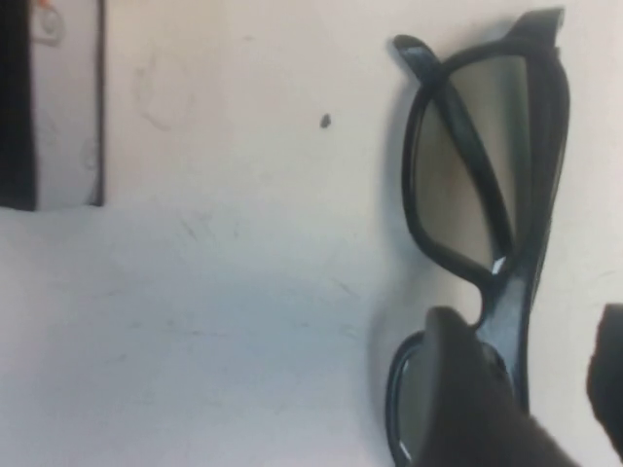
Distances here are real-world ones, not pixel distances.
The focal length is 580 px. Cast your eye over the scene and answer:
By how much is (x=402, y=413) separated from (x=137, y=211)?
11.4 cm

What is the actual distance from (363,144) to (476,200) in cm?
3.9

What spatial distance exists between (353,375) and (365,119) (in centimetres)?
8.7

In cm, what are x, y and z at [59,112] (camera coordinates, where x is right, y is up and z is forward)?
(-7.0, 3.7, 16.9)

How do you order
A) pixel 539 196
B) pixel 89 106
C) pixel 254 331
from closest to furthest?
pixel 539 196 < pixel 89 106 < pixel 254 331

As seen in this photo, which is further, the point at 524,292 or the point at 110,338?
the point at 110,338

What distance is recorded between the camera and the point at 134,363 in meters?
0.216

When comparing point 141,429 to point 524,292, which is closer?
point 524,292

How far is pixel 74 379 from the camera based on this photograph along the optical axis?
22.2 centimetres

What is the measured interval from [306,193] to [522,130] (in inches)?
2.69

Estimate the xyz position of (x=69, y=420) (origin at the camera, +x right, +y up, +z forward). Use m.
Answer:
(-0.089, -0.069, 0.226)

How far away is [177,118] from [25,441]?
0.465ft

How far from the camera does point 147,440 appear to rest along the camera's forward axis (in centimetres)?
22.1

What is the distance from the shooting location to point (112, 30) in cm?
19.2

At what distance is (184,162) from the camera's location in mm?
197

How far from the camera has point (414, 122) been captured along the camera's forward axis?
17.8 centimetres

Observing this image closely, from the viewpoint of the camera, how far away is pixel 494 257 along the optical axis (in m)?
0.176

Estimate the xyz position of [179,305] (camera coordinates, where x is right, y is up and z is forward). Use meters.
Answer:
(-0.044, -0.024, 0.209)

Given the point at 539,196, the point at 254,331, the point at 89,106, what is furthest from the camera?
the point at 254,331

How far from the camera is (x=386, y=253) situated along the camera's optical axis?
0.628ft

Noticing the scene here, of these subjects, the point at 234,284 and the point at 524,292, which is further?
the point at 234,284

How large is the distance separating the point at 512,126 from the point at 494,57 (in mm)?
22

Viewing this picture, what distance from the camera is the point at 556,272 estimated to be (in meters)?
0.183
